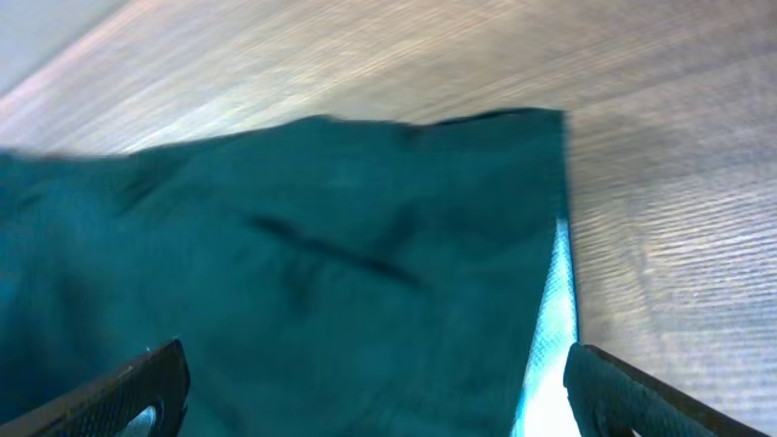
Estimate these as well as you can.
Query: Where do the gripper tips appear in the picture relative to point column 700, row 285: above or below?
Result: below
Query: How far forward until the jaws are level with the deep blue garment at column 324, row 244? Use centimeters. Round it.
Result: approx. 13 cm
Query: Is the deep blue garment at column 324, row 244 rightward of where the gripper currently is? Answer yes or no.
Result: no
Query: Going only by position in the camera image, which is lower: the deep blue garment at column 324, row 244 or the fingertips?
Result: the fingertips
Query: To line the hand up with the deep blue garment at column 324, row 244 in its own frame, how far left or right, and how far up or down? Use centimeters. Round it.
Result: 3 cm left, then 4 cm down
